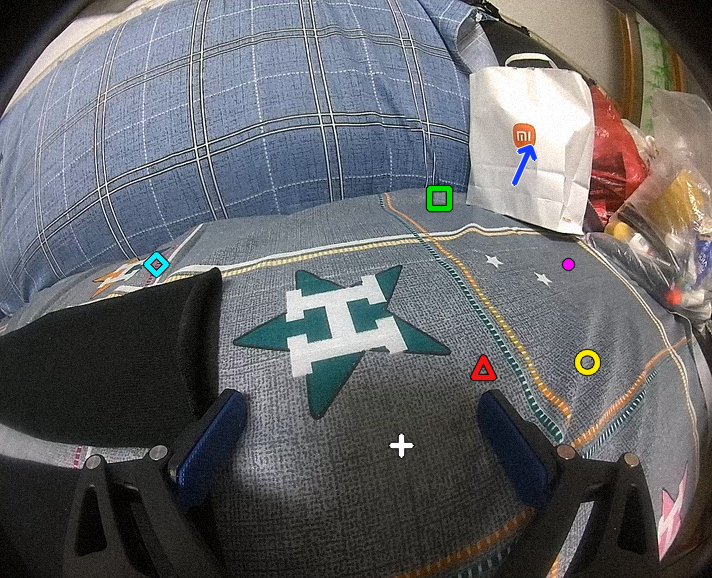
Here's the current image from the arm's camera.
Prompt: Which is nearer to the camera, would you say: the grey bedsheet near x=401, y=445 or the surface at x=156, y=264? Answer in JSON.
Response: {"value": "grey bedsheet near x=401, y=445"}

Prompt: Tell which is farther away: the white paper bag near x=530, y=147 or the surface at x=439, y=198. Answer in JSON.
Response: {"value": "surface at x=439, y=198"}

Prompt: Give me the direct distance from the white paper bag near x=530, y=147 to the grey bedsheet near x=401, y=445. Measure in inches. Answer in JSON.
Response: {"value_in": 13.0}

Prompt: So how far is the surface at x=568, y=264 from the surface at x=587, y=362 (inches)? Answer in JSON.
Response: {"value_in": 5.3}

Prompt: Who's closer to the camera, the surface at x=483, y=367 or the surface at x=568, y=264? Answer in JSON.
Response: {"value": "surface at x=483, y=367"}

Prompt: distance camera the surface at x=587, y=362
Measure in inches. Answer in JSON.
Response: {"value_in": 4.8}

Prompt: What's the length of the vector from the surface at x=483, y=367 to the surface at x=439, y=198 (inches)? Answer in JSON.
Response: {"value_in": 11.3}

